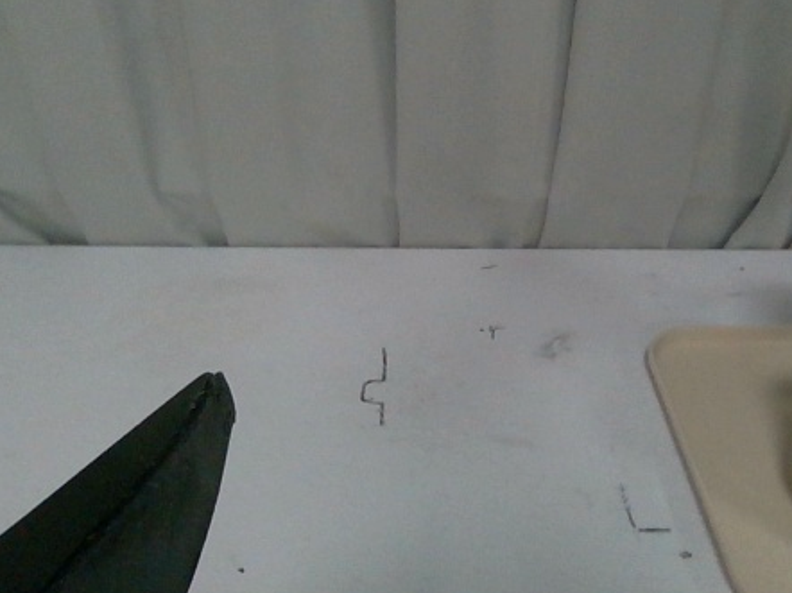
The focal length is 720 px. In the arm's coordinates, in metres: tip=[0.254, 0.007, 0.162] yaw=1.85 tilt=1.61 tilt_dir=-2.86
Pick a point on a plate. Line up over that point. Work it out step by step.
Plate: pixel (733, 416)
Spot straight below the gripper: below the picture
Gap right in the picture ≈ 0.179 m
Gap up in the picture ≈ 0.258 m
Picture right, in the arm's axes = (cos(yaw), sin(yaw)) = (cos(1.85), sin(1.85)) = (-0.276, 0.961)
Picture up, in the arm's axes = (-sin(yaw), cos(yaw)) = (-0.961, -0.276)
Move = gap right * picture right + gap up * picture up = 0.179 * (-0.276, 0.961) + 0.258 * (-0.961, -0.276) = (-0.297, 0.101) m
New position = tip + move = (0.254, 0.007) + (-0.297, 0.101) = (-0.043, 0.108) m
Distance to move = sqrt((-0.297)^2 + 0.101^2) = 0.314 m
Lined up already (within 0.02 m)? 0.314 >= 0.02, so no
